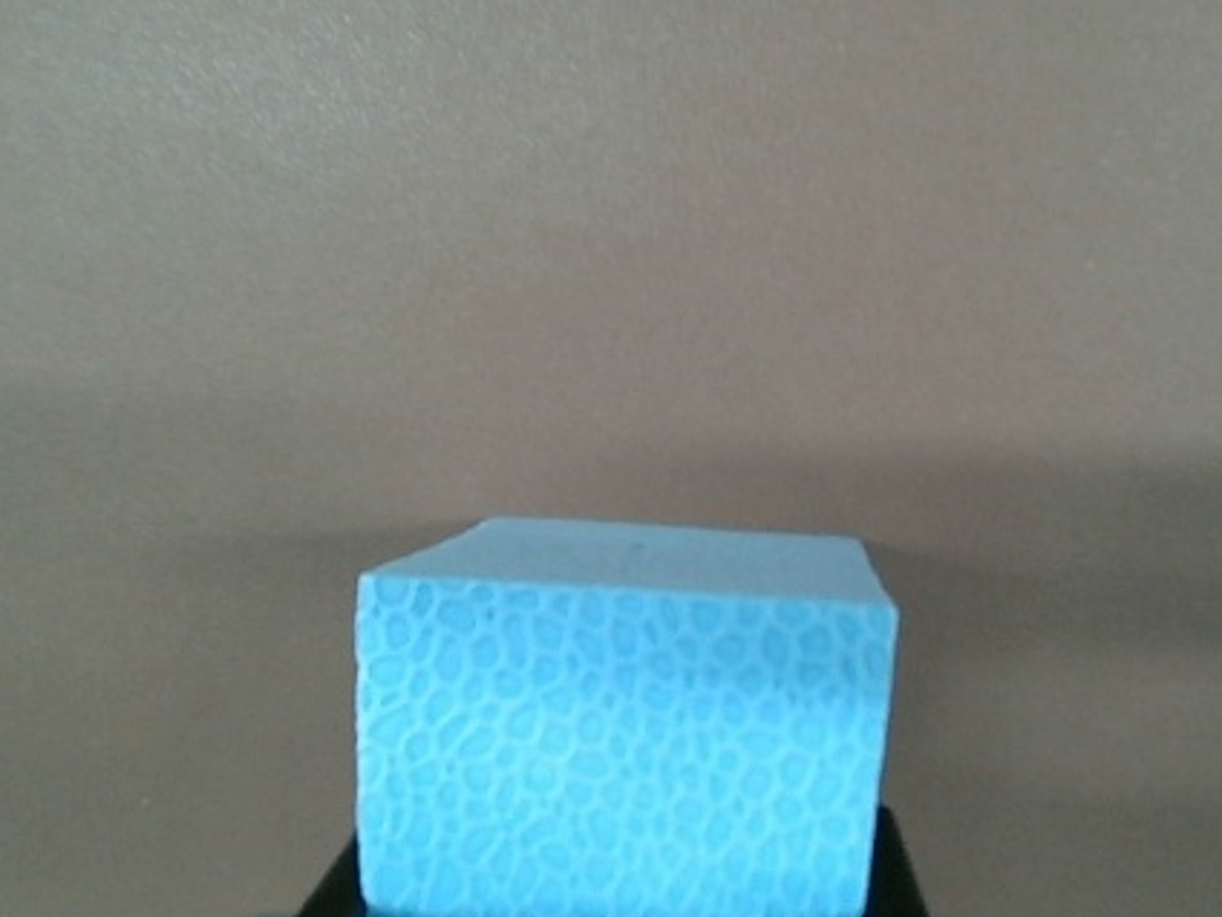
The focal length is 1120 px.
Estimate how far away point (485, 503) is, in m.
0.179
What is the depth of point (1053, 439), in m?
0.174
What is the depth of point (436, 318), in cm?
17.5
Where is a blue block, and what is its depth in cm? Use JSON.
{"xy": [626, 722], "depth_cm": 12.5}
